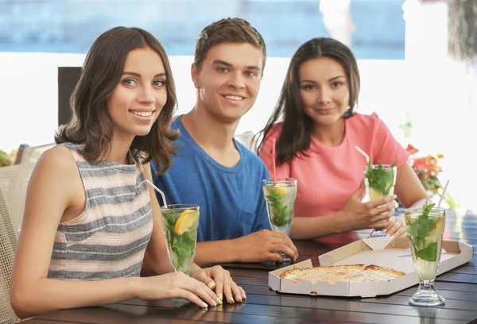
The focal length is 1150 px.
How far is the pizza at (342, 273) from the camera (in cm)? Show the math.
Endpoints: (282, 278), (402, 271)
Physical size: about 24.9 cm
Apparent size = sqrt((402 - 282)^2 + (278 - 271)^2) = 120 px
Depth = focal length * physical size / apparent size = 1150 * 24.9 / 120 = 238.6 cm
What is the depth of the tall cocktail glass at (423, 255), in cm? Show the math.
Endpoints: (425, 204), (425, 306)
Physical size: about 19.5 cm
Apparent size = 306 - 204 = 102 px
Depth = focal length * physical size / apparent size = 1150 * 19.5 / 102 = 219.9 cm
